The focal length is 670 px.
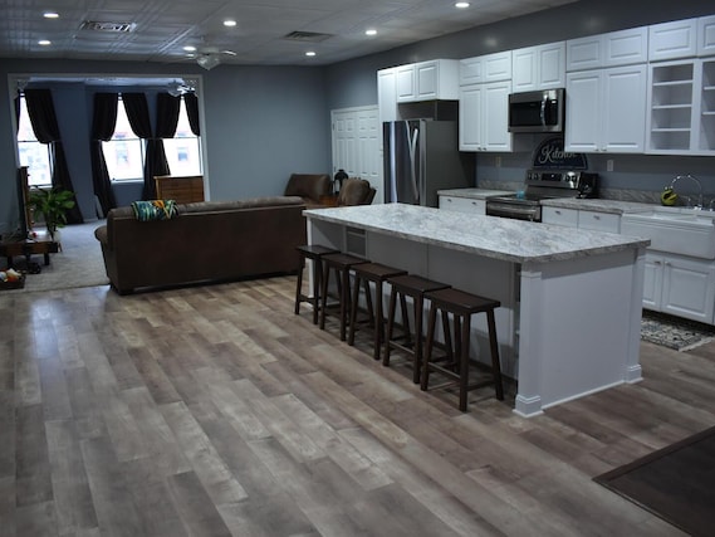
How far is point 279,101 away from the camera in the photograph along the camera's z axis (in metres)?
10.8

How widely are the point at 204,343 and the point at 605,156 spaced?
3.96 metres

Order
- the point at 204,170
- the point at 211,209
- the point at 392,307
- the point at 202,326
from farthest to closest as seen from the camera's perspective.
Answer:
the point at 204,170 > the point at 211,209 > the point at 202,326 > the point at 392,307

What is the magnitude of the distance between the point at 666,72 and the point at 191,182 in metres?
8.34

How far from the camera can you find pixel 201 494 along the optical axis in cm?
280

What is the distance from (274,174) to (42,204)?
3669mm

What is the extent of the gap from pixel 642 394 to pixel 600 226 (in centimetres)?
209

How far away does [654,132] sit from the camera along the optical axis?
213 inches

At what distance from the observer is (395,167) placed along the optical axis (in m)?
8.02

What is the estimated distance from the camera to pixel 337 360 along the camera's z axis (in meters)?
4.49

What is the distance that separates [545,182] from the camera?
6.74 m

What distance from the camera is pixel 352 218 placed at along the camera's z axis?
5.08 metres

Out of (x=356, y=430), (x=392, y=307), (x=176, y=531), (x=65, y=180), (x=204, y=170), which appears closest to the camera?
(x=176, y=531)

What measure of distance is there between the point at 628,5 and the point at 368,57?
4.49 meters

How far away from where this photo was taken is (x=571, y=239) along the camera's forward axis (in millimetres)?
3745

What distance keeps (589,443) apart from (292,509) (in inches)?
57.4

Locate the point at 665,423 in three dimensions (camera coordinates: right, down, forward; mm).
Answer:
(1553, 780, 3377)

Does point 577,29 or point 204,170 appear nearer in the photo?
point 577,29

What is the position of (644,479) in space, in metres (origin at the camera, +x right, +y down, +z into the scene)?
(1.21, 0.89, 2.82)

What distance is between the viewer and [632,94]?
5.47 meters

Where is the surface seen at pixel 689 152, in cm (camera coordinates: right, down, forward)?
(253, -88, 511)

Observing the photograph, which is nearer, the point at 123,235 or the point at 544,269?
the point at 544,269

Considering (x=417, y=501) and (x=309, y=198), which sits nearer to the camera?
(x=417, y=501)
